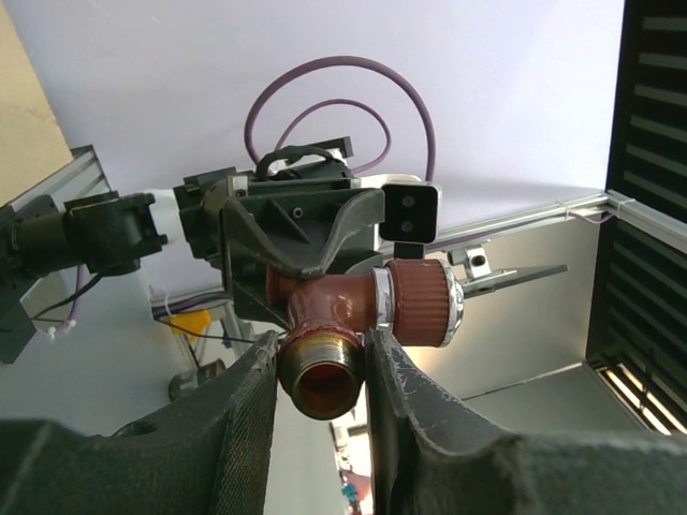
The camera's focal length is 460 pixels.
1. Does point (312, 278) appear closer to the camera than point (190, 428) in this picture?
No
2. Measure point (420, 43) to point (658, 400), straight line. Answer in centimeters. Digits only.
301.3
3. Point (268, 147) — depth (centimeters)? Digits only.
80.0
